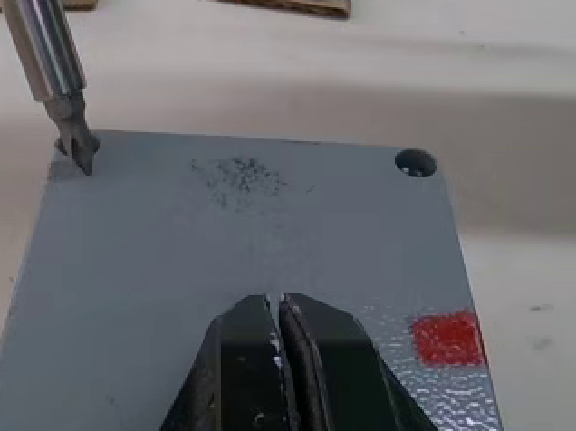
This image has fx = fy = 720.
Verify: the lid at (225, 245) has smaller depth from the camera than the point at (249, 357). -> no
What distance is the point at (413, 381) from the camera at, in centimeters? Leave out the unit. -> 10.3
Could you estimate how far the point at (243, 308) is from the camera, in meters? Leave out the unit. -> 0.095
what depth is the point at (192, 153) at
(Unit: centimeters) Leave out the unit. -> 13.0
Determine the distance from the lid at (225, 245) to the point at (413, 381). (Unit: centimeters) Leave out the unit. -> 3.6
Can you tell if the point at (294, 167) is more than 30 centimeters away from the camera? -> no
